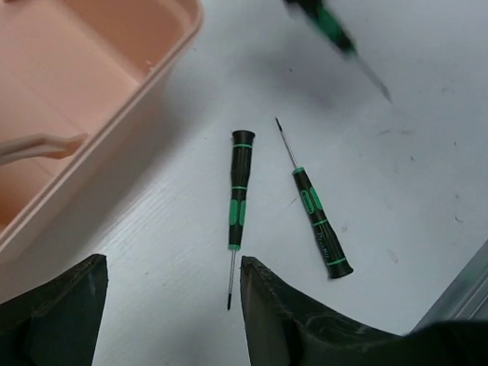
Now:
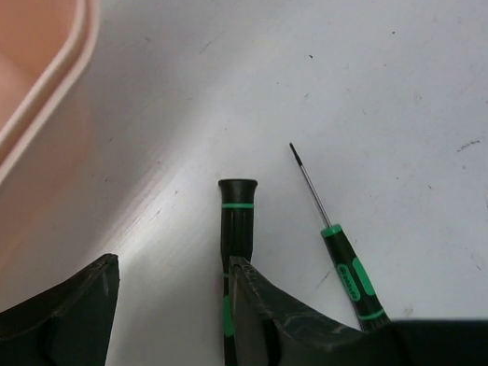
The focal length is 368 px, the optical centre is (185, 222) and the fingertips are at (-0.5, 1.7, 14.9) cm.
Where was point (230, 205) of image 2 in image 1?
[239, 145]
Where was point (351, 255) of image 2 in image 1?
[309, 185]
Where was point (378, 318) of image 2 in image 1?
[324, 223]
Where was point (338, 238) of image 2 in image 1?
[301, 175]
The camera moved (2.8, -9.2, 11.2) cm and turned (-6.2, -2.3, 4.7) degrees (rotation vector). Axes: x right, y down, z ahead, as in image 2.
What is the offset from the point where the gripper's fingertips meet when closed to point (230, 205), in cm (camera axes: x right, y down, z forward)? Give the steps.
Same point in image 1: (239, 145)
Lens distortion: small
With the camera's turn undone = (239, 145) rotated by (6.2, 2.3, -4.7) degrees = (248, 97)
Disparity in y = 97 - 205 = -108 px
Pixels from centre = 97 - 222 = -125 px
Depth = (focal length * move down - pixels from centre * move ahead) / disparity = (368 * (-9.2) - (-125) * 11.2) / (-108) = (-3385.6 - (-1400)) / (-108) = -1985.6 / (-108) = 18.4 cm
Right of the camera = (x - centre x) * depth / focal length = (230 - 185) * 18.4 / 368 = 2.2 cm
Down from the camera = (y - centre y) * depth / focal length = (205 - 222) * 18.4 / 368 = -0.8 cm
Offset = (right, down, depth) - fingertips = (2.2, -0.8, 18.4) - (-0.5, 1.7, 14.9) = (2.7, -2.5, 3.5) cm
Between the fingers? no
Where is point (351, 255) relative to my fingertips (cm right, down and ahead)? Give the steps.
Same point in image 1: (309, 185)
Lens distortion: small
With the camera's turn undone = (309, 185) rotated by (6.2, 2.3, -4.7) degrees = (323, 132)
Disparity in y = 132 - 255 = -123 px
Pixels from centre = 132 - 222 = -90 px
Depth = (focal length * move down - pixels from centre * move ahead) / disparity = (368 * (-9.2) - (-90) * 11.2) / (-123) = (-3385.6 - (-1008)) / (-123) = -2377.6 / (-123) = 19.3 cm
Right of the camera = (x - centre x) * depth / focal length = (351 - 185) * 19.3 / 368 = 8.7 cm
Down from the camera = (y - centre y) * depth / focal length = (255 - 222) * 19.3 / 368 = 1.7 cm
Offset = (right, down, depth) - fingertips = (8.7, 1.7, 19.3) - (-0.5, 1.7, 14.9) = (9.2, 0.0, 4.4) cm
Between the fingers? no
